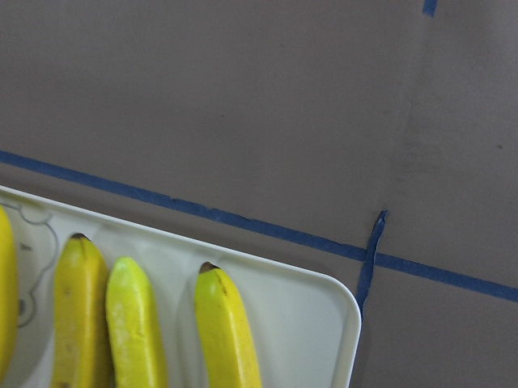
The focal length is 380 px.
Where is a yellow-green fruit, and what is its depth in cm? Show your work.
Location: (223, 327)
Edge pixels: (198, 332), (247, 322)
Size in pixels = √((247 − 198)² + (332 − 322)²) = 50 px
True size ≈ 3.4 cm
Distance from the camera = focal length × true size ÷ size in pixels = 380 × 3.4 ÷ 50 = 25.8 cm
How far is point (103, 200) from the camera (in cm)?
31.6
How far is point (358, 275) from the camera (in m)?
0.293
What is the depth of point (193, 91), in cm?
32.1
